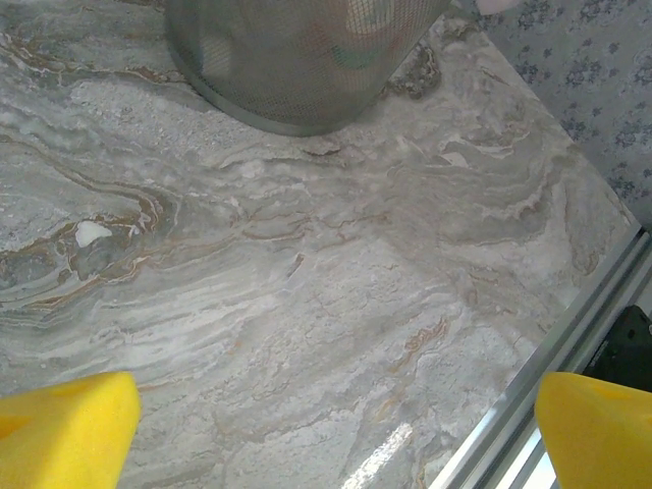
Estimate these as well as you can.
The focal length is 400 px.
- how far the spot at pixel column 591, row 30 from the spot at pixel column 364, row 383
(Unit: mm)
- around 583 millimeters
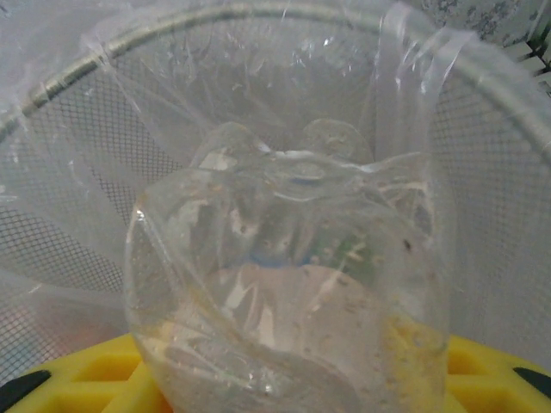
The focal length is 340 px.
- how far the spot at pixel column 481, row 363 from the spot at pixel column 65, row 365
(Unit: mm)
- around 82 millimeters
